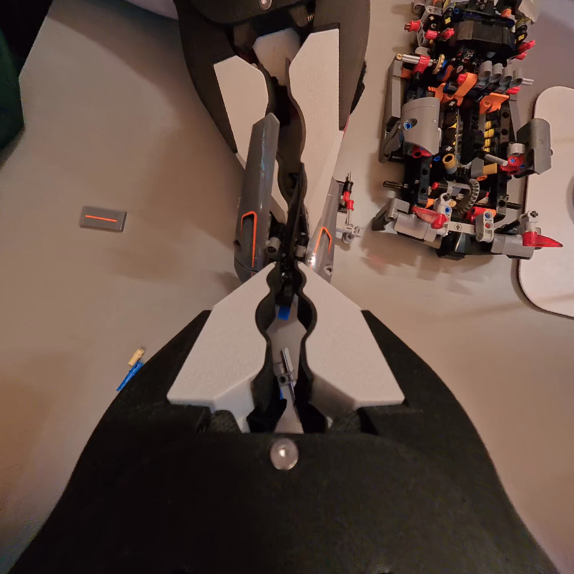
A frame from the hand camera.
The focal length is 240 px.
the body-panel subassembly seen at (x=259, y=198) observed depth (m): 0.13
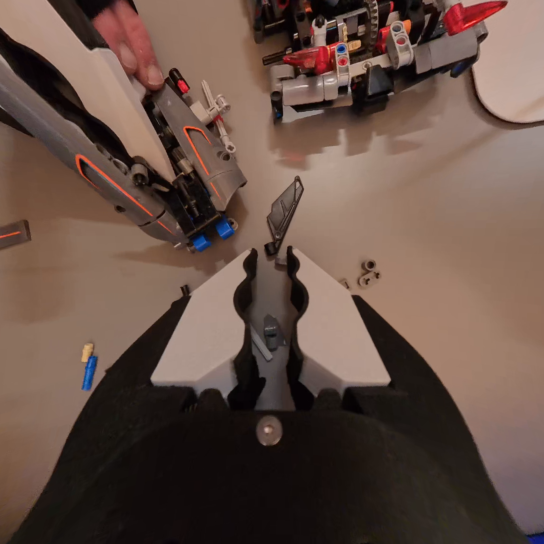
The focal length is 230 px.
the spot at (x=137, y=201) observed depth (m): 0.12
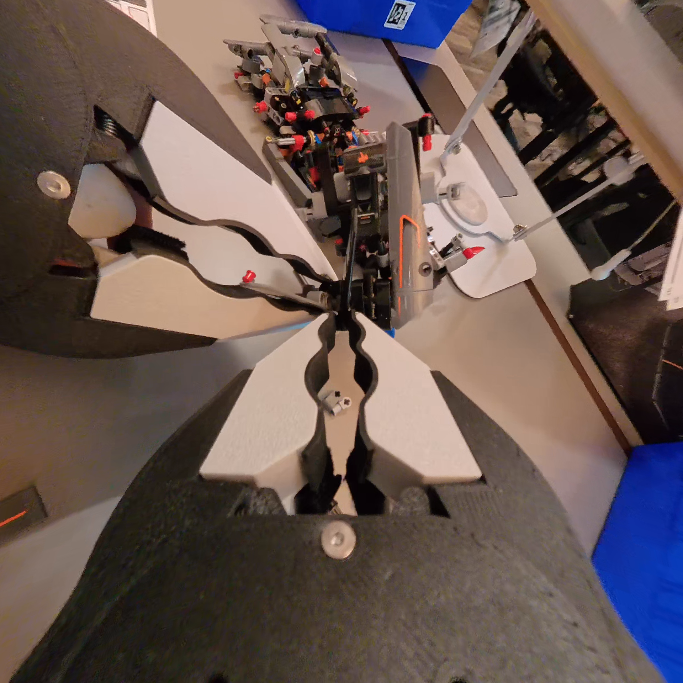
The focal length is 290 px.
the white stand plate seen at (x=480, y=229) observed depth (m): 0.35
